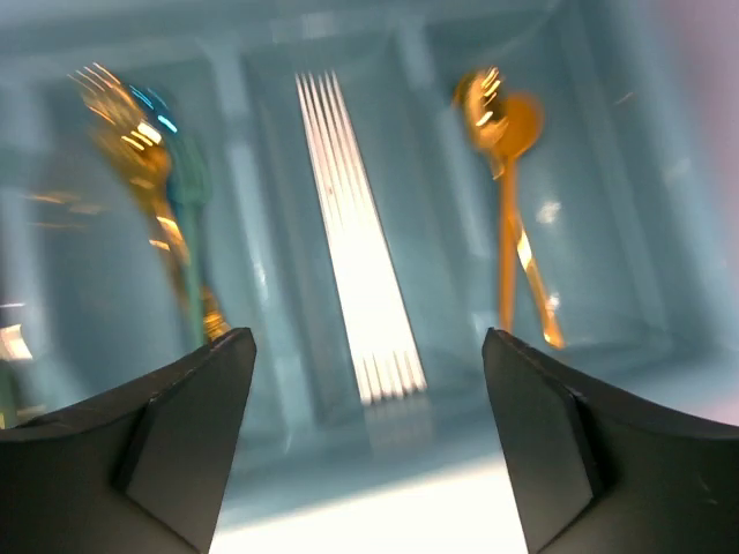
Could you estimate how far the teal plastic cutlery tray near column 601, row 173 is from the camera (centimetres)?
That's 30.5 centimetres.
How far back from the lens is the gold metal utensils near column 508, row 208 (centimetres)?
Roughly 33.0 centimetres.
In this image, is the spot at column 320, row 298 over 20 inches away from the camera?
no
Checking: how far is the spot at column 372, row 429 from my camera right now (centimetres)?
The camera is 26.4 centimetres from the spot at column 372, row 429.
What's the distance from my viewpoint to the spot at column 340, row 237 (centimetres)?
Roughly 32.0 centimetres.
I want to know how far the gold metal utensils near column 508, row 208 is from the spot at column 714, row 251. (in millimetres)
roughly 125 millimetres
